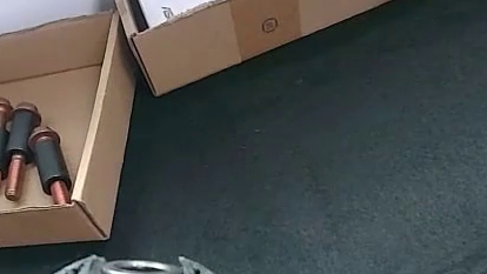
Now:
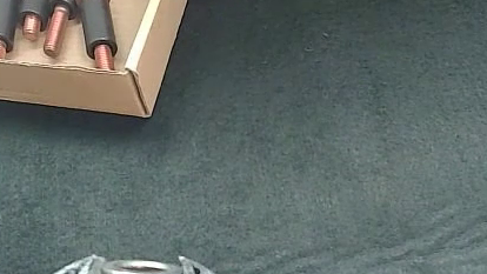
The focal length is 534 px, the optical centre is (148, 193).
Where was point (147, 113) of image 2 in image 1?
[105, 235]
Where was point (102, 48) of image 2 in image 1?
[57, 184]
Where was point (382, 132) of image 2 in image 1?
[326, 208]
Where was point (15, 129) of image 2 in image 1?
out of view
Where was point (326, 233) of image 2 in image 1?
out of view
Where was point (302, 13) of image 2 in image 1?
[233, 116]
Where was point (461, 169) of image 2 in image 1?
[407, 229]
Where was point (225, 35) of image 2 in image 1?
[168, 150]
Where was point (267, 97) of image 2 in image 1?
[214, 197]
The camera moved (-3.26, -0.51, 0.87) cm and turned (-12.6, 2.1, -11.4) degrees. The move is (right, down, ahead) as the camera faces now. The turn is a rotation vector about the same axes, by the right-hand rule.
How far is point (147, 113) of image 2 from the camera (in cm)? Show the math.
Match in image 1: (105, 235)
Lens distortion: small
Without the rotation = (105, 235) rotated by (12.6, -2.1, 11.4) degrees = (89, 106)
Parallax in x = 89 − 147 = -58 px
Pixels from centre = 89 − 148 = -59 px
Depth = (focal length × move right − pixels from centre × move ahead) / parallax = (534 × (-3.26) − (-59) × 0.87) / (-58) = (-1740.84 − (-51.33)) / (-58) = -1689.51 / (-58) = 29.1 cm
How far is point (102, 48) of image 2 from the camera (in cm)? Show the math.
Match in image 1: (57, 184)
Lens distortion: small
Without the rotation = (57, 184) rotated by (12.6, -2.1, 11.4) degrees = (49, 44)
Parallax in x = 49 − 102 = -53 px
Pixels from centre = 49 − 148 = -99 px
Depth = (focal length × move right − pixels from centre × move ahead) / parallax = (534 × (-3.26) − (-99) × 0.87) / (-53) = (-1740.84 − (-86.13)) / (-53) = -1654.71 / (-53) = 31.2 cm
